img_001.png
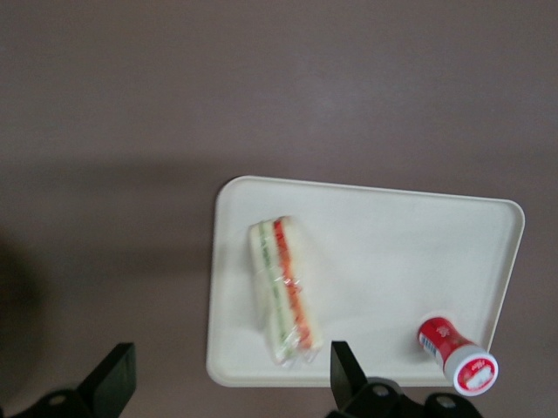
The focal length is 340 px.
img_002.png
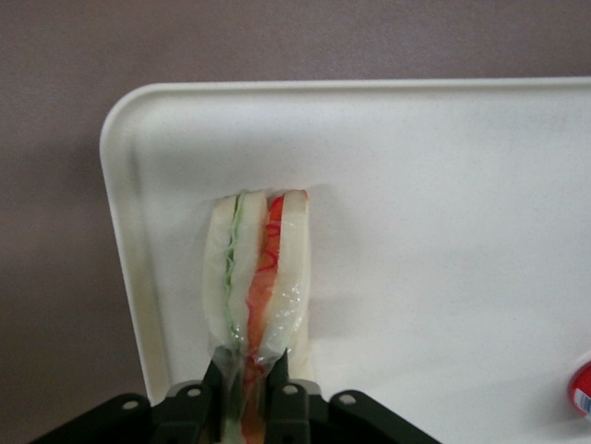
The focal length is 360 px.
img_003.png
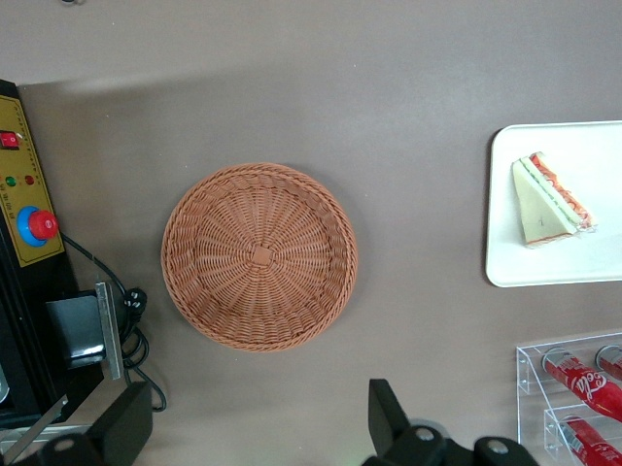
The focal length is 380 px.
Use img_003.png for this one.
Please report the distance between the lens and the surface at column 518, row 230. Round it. 62 centimeters
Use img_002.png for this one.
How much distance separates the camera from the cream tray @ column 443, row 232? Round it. 20 centimeters
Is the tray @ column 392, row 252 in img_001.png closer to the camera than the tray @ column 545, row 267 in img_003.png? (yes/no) yes
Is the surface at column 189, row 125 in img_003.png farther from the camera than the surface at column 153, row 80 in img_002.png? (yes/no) yes
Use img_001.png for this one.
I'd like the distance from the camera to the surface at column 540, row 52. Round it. 38 centimeters
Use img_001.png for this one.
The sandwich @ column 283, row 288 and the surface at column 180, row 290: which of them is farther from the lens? the surface at column 180, row 290
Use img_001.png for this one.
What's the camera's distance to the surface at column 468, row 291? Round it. 44 centimeters
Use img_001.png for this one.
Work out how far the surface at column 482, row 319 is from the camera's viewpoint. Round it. 45 centimeters
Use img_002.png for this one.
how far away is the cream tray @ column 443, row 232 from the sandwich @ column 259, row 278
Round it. 11 centimeters
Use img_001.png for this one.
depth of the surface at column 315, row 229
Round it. 39 centimeters
